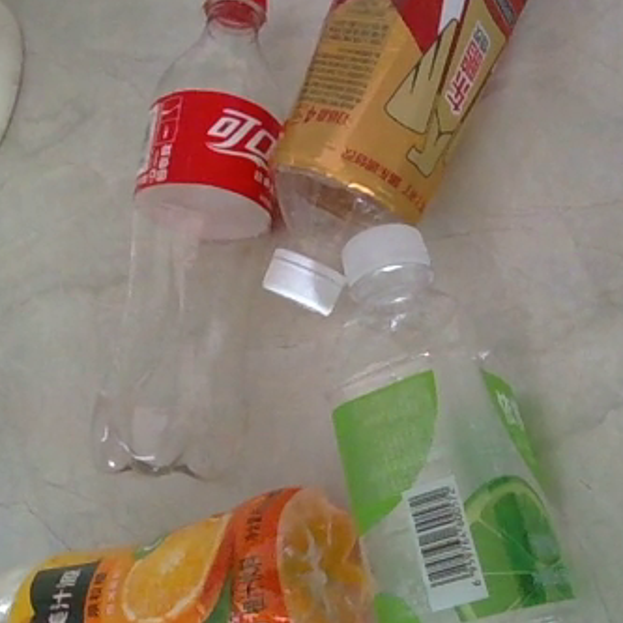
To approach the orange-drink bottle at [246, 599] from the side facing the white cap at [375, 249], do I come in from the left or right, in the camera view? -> Right.
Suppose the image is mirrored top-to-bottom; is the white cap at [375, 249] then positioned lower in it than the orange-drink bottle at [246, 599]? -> Yes.
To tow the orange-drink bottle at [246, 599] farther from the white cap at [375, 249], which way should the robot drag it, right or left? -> Left.
